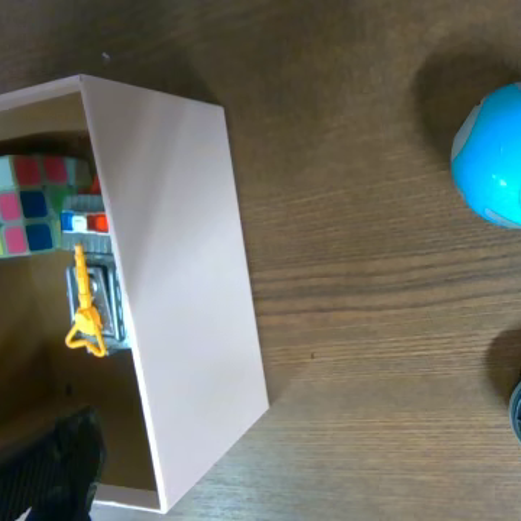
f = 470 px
By how much, and which way, is the pastel puzzle cube off to the side of the gripper?
17.9 centimeters left.
Distance from the jaw tips to the yellow toy located at (87, 319) along the approach axis?
12.3 centimeters.
gripper pushed 7 centimeters where it points... still short of the pastel puzzle cube? Answer yes or no.
Yes.
Tell me which way, left or right, the TCP should go for the yellow toy located at (87, 319).
Left.
